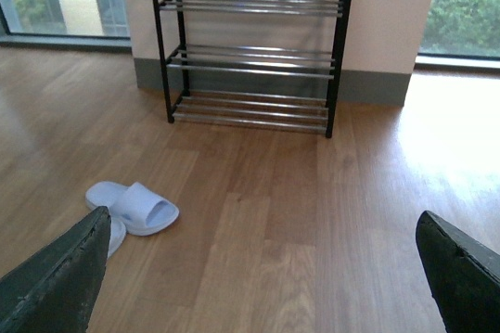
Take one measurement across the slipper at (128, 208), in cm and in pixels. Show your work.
Physical size: about 8.3 cm
Opposite edges: (121, 220), (143, 186)
Size in the image = sqrt((143 - 121)^2 + (220 - 186)^2) = 40 px
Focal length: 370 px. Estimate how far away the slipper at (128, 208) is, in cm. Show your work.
Distance = focal length * physical size / size in the image = 370 * 8.3 / 40 = 76.8 cm
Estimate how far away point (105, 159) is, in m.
0.97
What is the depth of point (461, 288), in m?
0.08
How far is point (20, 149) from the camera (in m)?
1.01
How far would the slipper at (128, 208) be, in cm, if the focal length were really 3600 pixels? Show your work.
Distance = focal length * physical size / size in the image = 3600 * 8.3 / 40 = 747.0 cm
